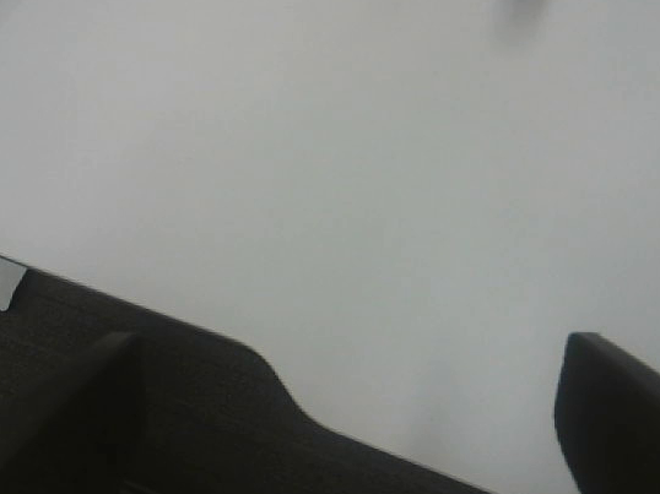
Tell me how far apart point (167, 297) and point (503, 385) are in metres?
0.186

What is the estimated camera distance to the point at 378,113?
0.372m

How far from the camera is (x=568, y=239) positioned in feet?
1.105

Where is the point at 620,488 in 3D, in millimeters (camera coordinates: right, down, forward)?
(46, 38, 98)

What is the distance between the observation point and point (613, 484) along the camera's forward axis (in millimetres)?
100

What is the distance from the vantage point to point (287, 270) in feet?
1.128

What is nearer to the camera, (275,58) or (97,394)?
(97,394)

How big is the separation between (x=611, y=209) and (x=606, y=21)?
131mm

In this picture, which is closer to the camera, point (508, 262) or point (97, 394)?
point (97, 394)

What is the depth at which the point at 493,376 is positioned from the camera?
12.47 inches

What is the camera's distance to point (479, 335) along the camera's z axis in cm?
32.4

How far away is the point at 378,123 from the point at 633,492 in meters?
0.298

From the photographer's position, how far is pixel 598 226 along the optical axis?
0.338 metres

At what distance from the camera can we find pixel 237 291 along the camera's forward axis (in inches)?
13.48

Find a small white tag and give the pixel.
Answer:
(3, 283)

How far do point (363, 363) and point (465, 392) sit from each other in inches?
2.12

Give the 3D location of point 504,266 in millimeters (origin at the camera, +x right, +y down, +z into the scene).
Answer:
(96, 11, 335)

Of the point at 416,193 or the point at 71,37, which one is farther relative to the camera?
the point at 71,37
